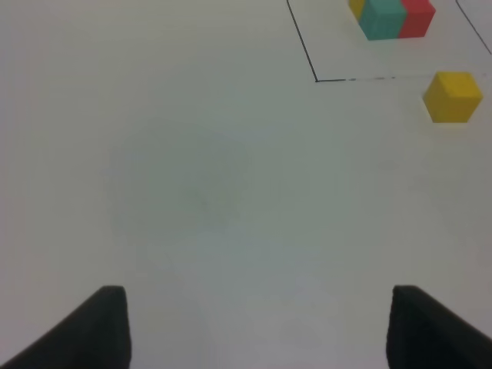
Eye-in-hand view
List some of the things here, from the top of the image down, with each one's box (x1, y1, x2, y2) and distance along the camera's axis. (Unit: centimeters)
green cube: [359, 0, 407, 40]; 56.4 cm
yellow cube: [424, 71, 483, 123]; 47.7 cm

